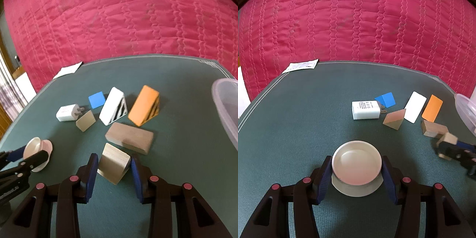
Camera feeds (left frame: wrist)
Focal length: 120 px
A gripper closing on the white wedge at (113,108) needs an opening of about 4.0cm.
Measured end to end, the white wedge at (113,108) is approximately 5.7cm.
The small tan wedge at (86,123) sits 18.5cm from the camera.
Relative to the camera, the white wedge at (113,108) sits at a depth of 17.3cm.
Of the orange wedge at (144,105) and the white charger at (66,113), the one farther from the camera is the white charger.
